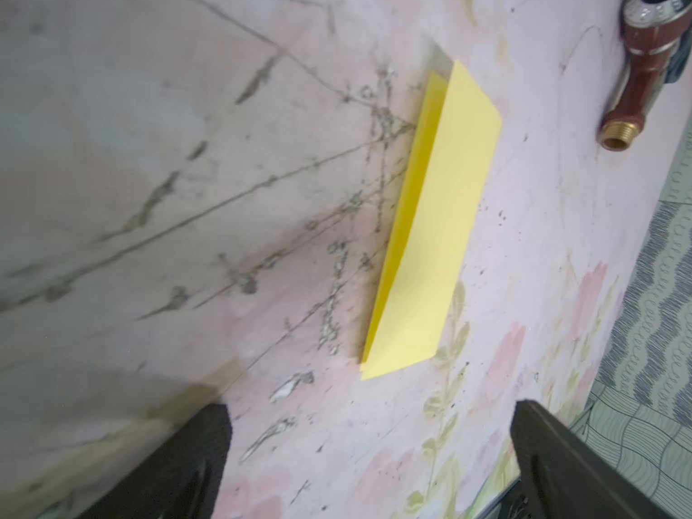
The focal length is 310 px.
Prompt: How should the TCP move, along its own three axes, to reach the paper near column 459, row 119?
Response: Right by 3.7 centimeters, up by 7.5 centimeters, forward by 7.5 centimeters

Prompt: which direction should the robot hand go, and how much, to face the brown valve fitting near column 659, row 12 straight on
Response: Right by 19.2 centimeters, up by 12.7 centimeters

Prompt: The brown valve fitting near column 659, row 12: still ahead of the fingertips after they advance 40 centimeters in the direction they face?
Response: No

